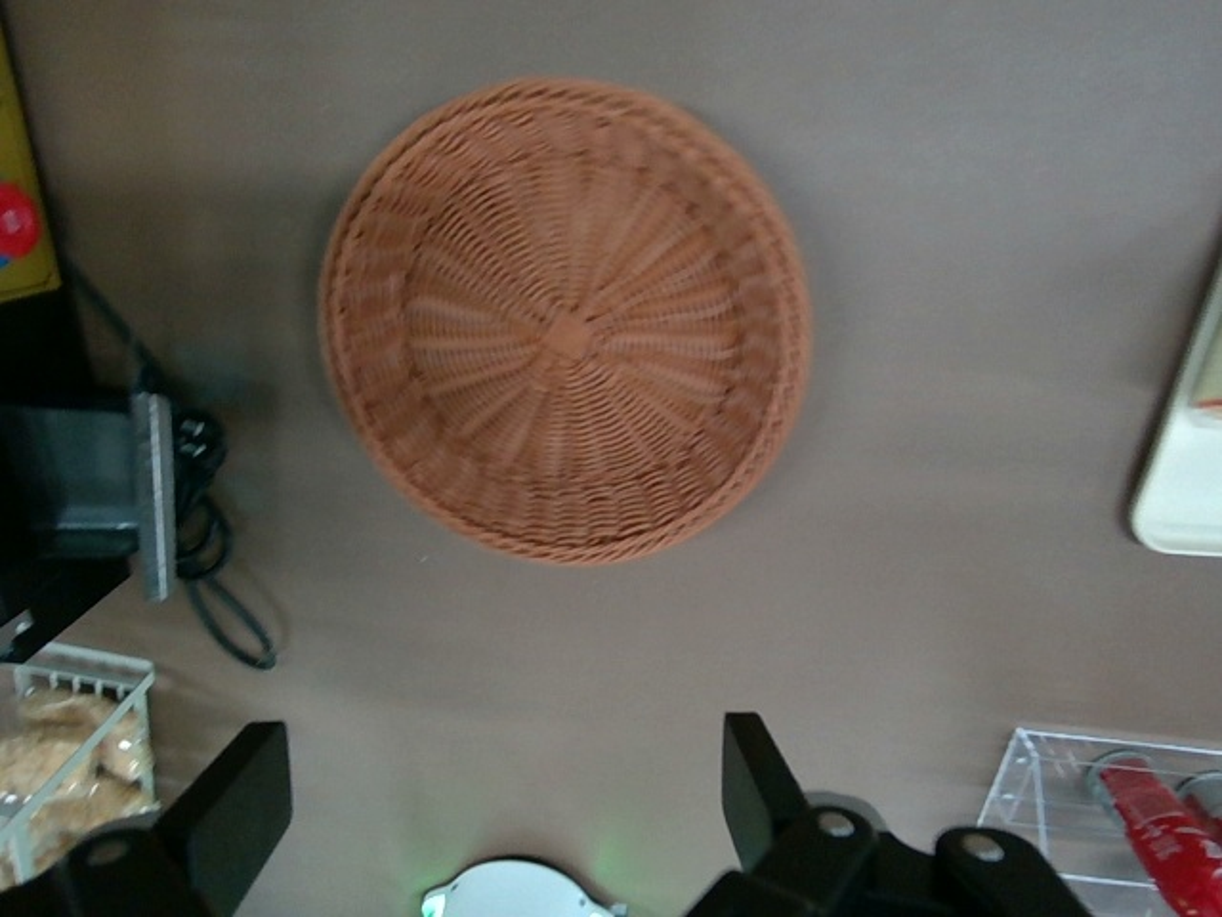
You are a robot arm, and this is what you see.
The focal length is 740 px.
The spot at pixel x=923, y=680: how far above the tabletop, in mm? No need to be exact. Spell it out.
Zero millimetres

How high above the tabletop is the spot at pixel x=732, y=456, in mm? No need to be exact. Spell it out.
Forty-one millimetres

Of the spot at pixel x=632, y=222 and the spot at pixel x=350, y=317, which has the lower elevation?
The spot at pixel x=632, y=222

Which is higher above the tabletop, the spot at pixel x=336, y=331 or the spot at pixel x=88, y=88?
The spot at pixel x=336, y=331

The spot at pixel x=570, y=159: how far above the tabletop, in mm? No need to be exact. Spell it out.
Eighteen millimetres

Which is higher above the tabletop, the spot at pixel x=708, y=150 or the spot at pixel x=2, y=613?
The spot at pixel x=2, y=613

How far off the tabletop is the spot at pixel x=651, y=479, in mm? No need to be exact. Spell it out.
Nineteen millimetres

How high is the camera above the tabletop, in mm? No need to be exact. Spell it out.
Four hundred eighty-five millimetres

